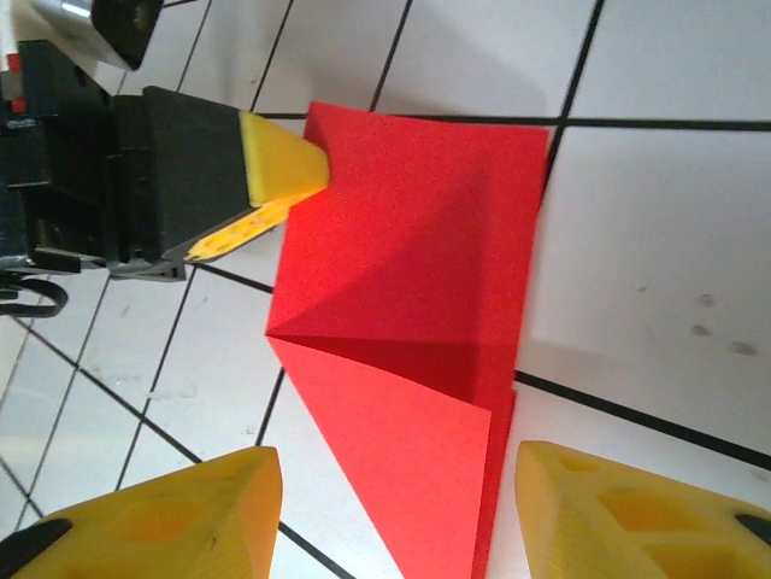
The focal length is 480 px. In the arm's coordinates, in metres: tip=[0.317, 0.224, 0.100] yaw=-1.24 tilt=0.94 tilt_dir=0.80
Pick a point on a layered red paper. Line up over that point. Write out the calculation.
Layered red paper: at (448, 189)
Going straight down, the gripper lands at: (530, 464)
Error right in the picture ≈ -0.016 m
Error up in the picture ≈ 0.106 m
Picture right, in the arm's axes = (cos(yaw), sin(yaw)) = (cos(-1.24), sin(-1.24)) = (0.325, -0.946)
Picture up, in the arm's axes = (-sin(yaw), cos(yaw)) = (0.946, 0.325)
Move = error right × picture right + error up × picture up = -0.016 × (0.325, -0.946) + 0.106 × (0.946, 0.325) = (0.095, 0.050) m
New position = tip + move = (0.317, 0.224) + (0.095, 0.050) = (0.412, 0.274) m
Distance to move = √(0.095² + 0.050²) = 0.107 m
Lined up to begin with (within 0.02 m)? 0.107 ≥ 0.02, so no
